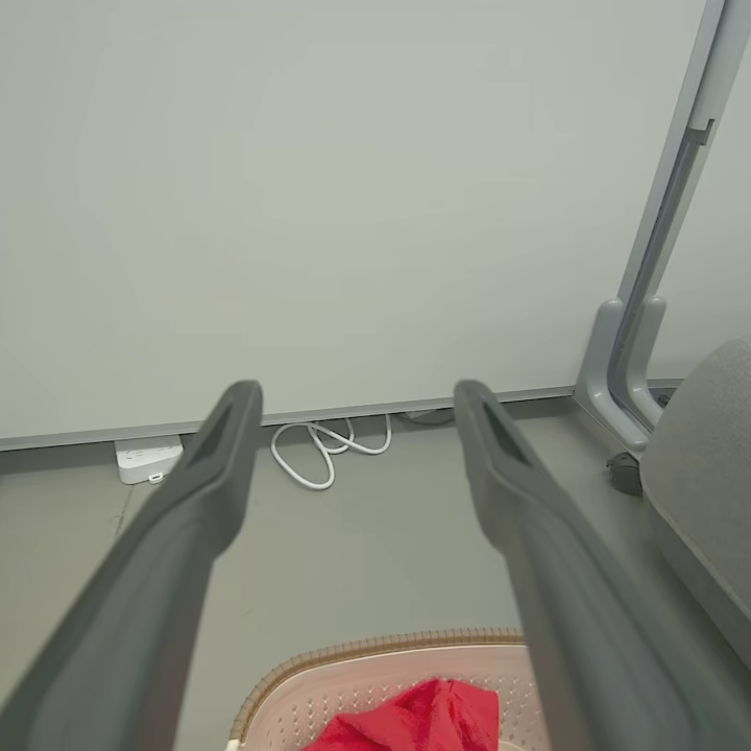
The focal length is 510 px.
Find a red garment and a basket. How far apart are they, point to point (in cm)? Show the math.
Red garment: at (442, 718), depth ≈ 38.2 cm
Basket: at (340, 679), depth ≈ 40.6 cm
Gap across the image ≈ 8.1 cm
Depth gap = 40.6 - 38.2 = 2.4 cm
Straight-line distance = √(gap across the image² + depth gap²) = √(8.1² + 2.4²) = 8.4 cm
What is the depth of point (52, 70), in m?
0.493
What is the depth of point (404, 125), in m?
0.596
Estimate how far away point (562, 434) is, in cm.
89.7
